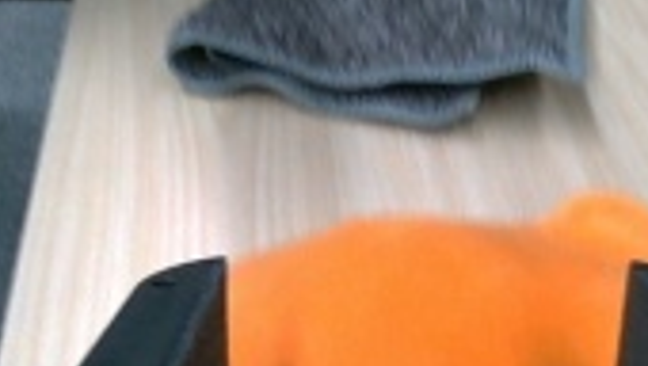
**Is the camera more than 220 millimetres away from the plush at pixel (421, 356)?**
Nope.

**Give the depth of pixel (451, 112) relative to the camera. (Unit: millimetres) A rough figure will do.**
284

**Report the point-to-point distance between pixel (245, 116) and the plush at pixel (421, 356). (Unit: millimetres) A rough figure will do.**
228

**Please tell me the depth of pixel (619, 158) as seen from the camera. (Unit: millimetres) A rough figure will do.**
275

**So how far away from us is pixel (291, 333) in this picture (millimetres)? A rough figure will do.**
98

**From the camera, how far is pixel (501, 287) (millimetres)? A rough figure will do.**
102

